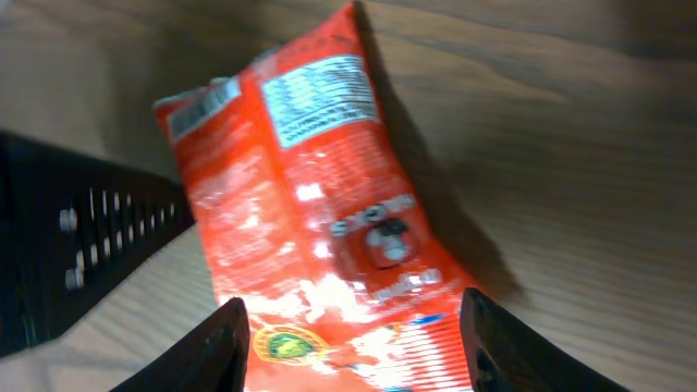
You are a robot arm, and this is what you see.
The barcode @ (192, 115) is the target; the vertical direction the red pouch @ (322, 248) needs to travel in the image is up.
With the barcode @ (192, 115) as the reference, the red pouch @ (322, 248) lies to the right in the picture.
